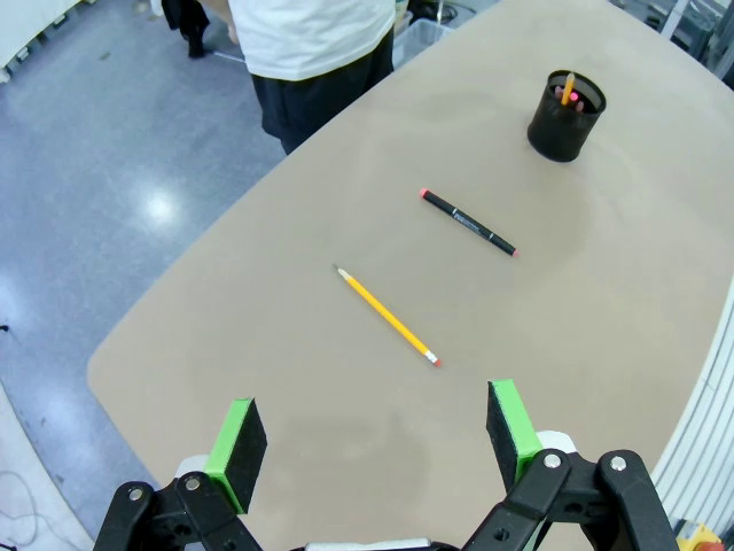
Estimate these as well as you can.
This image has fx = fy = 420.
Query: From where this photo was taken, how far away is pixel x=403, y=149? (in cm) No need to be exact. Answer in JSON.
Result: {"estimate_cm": 53}
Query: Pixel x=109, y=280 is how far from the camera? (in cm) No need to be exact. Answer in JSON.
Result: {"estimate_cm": 152}
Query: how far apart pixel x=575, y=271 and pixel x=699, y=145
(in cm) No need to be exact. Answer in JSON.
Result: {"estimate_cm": 40}
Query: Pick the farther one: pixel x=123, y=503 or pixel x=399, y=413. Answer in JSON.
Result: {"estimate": "pixel x=399, y=413"}
